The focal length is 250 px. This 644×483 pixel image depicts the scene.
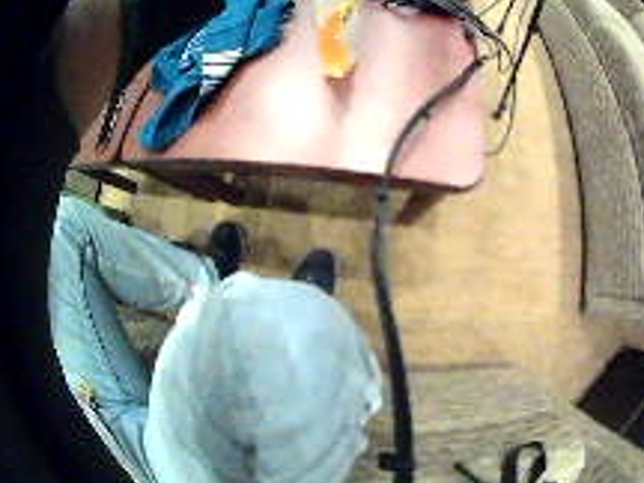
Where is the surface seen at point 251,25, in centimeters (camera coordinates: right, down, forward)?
(-14.0, -32.5, 27.8)

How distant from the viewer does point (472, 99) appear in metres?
0.240

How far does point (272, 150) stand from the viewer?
0.922 ft

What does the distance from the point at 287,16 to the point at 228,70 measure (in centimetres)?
15.4

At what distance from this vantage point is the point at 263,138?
0.285 m

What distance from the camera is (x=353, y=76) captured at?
0.894ft

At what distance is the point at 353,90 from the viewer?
0.270m

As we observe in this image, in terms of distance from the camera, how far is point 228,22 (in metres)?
0.272

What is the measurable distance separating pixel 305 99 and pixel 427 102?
154 mm

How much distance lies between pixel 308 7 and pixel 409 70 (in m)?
0.250

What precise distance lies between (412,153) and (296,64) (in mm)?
216

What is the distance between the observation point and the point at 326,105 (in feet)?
0.900

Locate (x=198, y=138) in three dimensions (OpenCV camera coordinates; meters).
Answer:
(-0.184, -0.134, 0.305)

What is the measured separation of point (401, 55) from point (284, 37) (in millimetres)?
194

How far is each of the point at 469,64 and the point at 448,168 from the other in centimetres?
18.4

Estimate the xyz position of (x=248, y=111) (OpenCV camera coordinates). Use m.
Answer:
(-0.107, -0.166, 0.293)

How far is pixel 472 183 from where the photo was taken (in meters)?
0.235

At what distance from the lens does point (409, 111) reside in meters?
0.255
